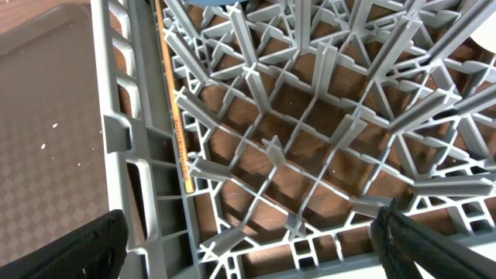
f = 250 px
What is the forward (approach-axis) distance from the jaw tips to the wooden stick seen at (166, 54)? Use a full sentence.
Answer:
The along-axis distance from the fingertips to the wooden stick seen at (166, 54) works out to 214 mm.
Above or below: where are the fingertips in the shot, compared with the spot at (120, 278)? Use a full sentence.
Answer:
In the shot, the fingertips are above the spot at (120, 278).
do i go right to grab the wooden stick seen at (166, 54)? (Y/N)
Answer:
N.
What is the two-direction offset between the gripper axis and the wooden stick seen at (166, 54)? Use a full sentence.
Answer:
Aligning the claw with the wooden stick seen at (166, 54) in gripper coordinates takes 88 mm left and 41 mm up.
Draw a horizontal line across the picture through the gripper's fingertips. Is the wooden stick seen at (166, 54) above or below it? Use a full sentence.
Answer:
In the picture, the wooden stick seen at (166, 54) is above the gripper's fingertips.
